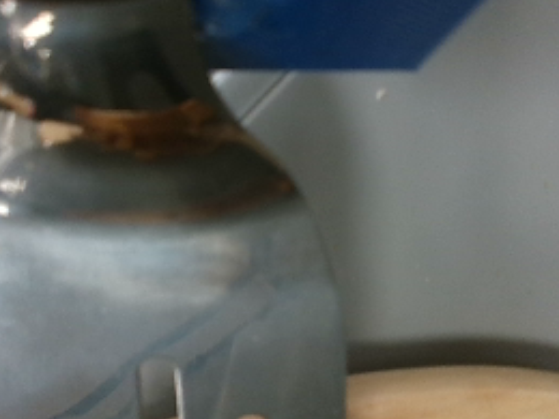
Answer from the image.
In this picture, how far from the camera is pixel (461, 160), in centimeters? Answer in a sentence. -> The camera is separated from pixel (461, 160) by 12.6cm.
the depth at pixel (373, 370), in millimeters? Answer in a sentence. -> The estimated depth of pixel (373, 370) from the camera is 137mm.
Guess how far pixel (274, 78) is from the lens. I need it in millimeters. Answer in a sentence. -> The depth of pixel (274, 78) is 117mm.
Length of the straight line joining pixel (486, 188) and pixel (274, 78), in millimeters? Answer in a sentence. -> The vector from pixel (486, 188) to pixel (274, 78) has a length of 47mm.
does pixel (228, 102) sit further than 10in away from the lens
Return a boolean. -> false
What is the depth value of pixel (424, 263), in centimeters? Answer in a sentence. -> The camera is separated from pixel (424, 263) by 13.2cm.
